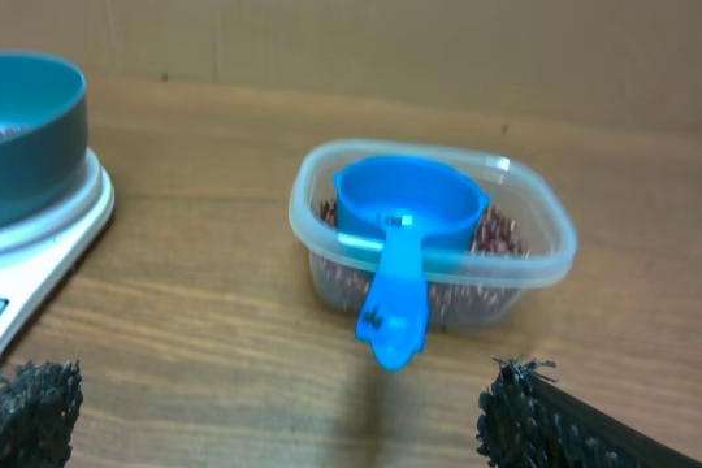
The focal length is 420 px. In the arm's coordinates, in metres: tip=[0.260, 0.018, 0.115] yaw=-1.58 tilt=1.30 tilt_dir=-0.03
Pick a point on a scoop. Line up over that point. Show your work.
Scoop: pixel (410, 207)
Spot straight below the gripper: below the image
Error right in the image ≈ 0.090 m
Error up in the image ≈ 0.189 m
Image right, in the arm's axes = (cos(yaw), sin(yaw)) = (cos(-1.58), sin(-1.58)) = (-0.009, -1.000)
Image up, in the arm's axes = (-sin(yaw), cos(yaw)) = (1.000, -0.009)
Move = error right × image right + error up × image up = 0.090 × (-0.009, -1.000) + 0.189 × (1.000, -0.009) = (0.188, -0.092) m
New position = tip + move = (0.260, 0.018) + (0.188, -0.092) = (0.448, -0.074) m
Distance to move = √(0.188² + (-0.092)²) = 0.209 m
Lined up to begin with (within 0.02 m)? 0.209 ≥ 0.02, so no
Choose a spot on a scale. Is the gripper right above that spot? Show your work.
Scale: pixel (20, 281)
Spot straight below the gripper: below the image
Error right in the image ≈ -0.157 m
Error up in the image ≈ 0.124 m
Image right, in the arm's axes = (cos(yaw), sin(yaw)) = (cos(-1.58), sin(-1.58)) = (-0.009, -1.000)
Image up, in the arm's axes = (-sin(yaw), cos(yaw)) = (1.000, -0.009)
Move = error right × image right + error up × image up = -0.157 × (-0.009, -1.000) + 0.124 × (1.000, -0.009) = (0.125, 0.156) m
New position = tip + move = (0.260, 0.018) + (0.125, 0.156) = (0.385, 0.174) m
Distance to move = √(0.125² + 0.156²) = 0.200 m
Lined up (within 0.02 m)? 0.200 ≥ 0.02, so no
